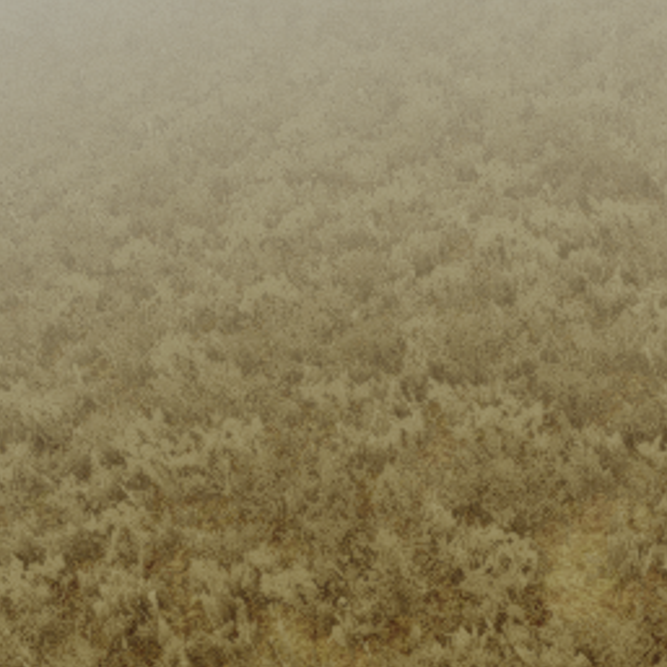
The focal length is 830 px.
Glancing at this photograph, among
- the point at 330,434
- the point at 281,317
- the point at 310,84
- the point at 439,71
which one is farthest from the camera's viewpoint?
the point at 310,84

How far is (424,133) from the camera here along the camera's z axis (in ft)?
32.8

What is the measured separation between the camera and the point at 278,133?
1070cm

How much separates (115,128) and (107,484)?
28.4 ft

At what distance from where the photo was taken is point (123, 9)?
64.3ft

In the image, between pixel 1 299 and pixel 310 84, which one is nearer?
pixel 1 299

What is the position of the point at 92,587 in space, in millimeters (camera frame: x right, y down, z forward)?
(-1719, 1796, 5841)

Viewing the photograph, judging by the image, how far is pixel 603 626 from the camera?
4.59 metres

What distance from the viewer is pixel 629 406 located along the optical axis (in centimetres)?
599

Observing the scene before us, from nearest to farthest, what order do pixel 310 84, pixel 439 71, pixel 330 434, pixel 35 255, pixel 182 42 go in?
pixel 330 434
pixel 35 255
pixel 439 71
pixel 310 84
pixel 182 42

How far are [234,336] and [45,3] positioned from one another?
18476 millimetres

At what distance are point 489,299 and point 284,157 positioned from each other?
12.2ft

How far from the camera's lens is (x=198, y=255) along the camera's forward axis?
31.5 feet

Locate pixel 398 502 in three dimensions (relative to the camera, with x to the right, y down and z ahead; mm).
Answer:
(443, 1182, 5879)

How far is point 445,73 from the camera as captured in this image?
37.4 ft

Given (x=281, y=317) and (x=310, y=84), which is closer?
(x=281, y=317)

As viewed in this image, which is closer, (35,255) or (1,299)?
(1,299)

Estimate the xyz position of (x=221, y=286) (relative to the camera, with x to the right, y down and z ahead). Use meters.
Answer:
(-1.12, -0.47, 8.14)

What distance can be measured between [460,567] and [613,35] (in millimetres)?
9071

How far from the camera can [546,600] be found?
5.21 m

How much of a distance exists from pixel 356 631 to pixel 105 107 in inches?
450

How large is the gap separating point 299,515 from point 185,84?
9.89 m

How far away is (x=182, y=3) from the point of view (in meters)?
18.9
